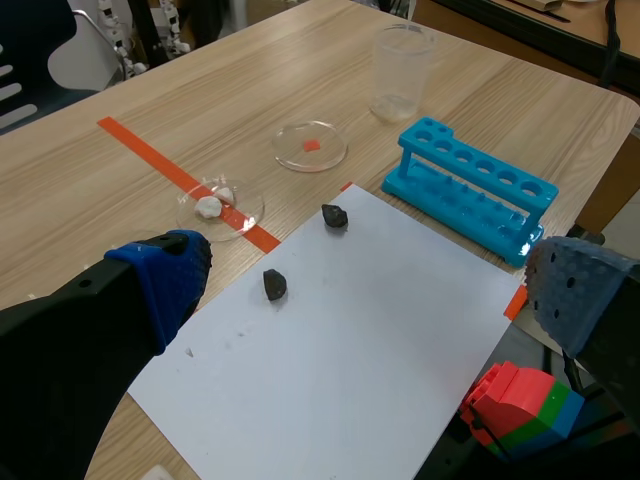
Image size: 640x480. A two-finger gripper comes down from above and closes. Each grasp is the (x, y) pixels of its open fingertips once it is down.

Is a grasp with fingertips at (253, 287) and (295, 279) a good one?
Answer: Yes

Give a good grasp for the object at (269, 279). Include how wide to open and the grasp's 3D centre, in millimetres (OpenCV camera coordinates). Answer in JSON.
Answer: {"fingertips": [[252, 291], [297, 285]], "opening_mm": 40, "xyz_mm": [-43, 37, 353]}

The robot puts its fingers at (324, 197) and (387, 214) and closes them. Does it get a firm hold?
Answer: No

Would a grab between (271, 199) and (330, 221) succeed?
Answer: No

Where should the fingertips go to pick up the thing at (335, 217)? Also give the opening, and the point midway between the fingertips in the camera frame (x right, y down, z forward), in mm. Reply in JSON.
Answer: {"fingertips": [[301, 211], [365, 231]], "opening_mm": 71, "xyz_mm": [10, -27, 405]}

